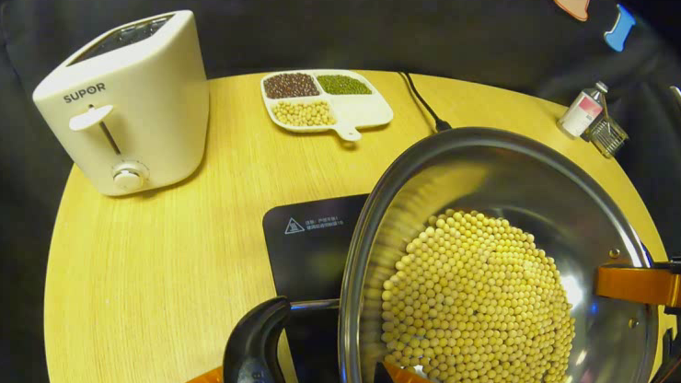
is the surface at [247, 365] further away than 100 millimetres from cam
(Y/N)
N.
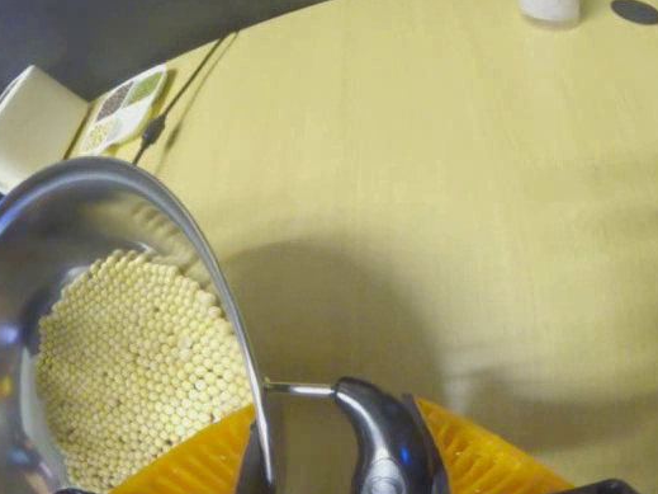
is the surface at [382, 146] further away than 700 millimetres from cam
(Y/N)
N.
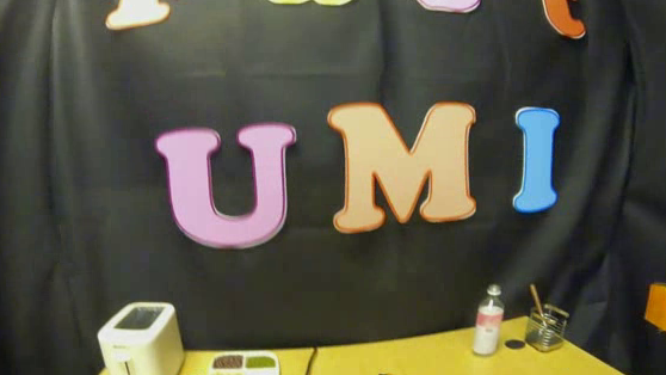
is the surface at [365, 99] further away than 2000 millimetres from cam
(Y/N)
N.
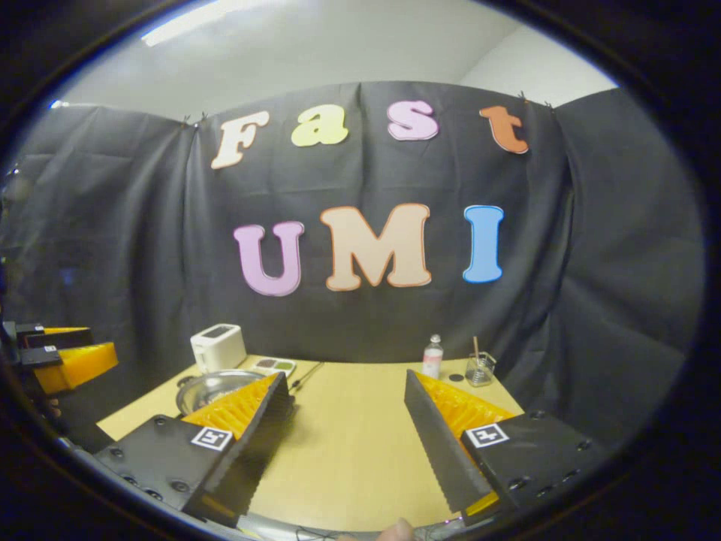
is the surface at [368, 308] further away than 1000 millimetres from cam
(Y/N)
N.
